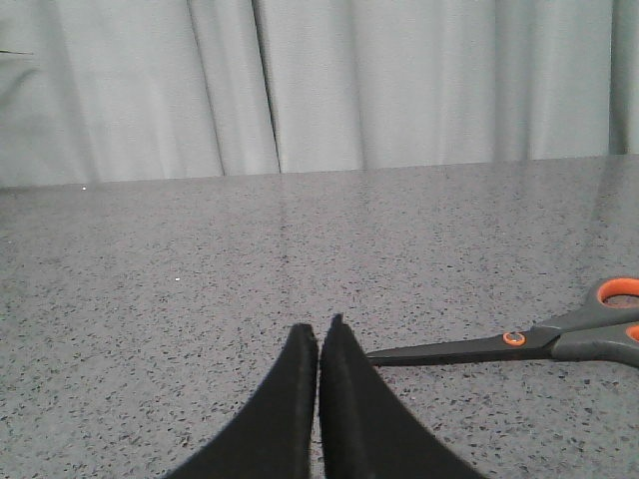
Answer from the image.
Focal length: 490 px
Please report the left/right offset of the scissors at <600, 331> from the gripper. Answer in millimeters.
148 right
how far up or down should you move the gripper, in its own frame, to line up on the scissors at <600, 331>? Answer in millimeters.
73 down
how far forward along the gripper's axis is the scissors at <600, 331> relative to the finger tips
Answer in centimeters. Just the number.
12.2
